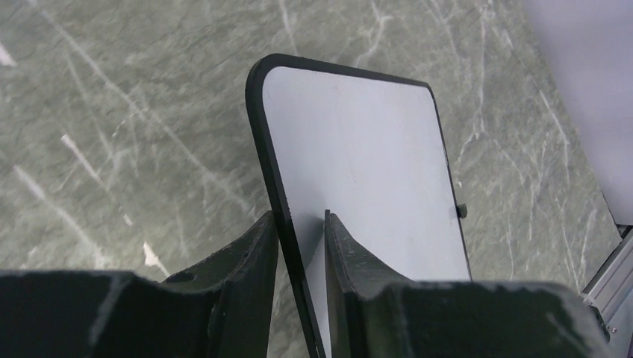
I want to know how far the surface at (457, 25) is from the camera. Round it. -> Approximately 0.43 meters.
what is distance between the surface at (32, 189) and the surface at (528, 259)
Round it. -> Approximately 0.59 meters.
Is the surface at (509, 186) out past 0.97 meters from the camera? Yes or no? -> No.
Taking the surface at (32, 189) as the closer one, how much farther is the surface at (528, 259)? Round it. -> Approximately 0.21 meters.
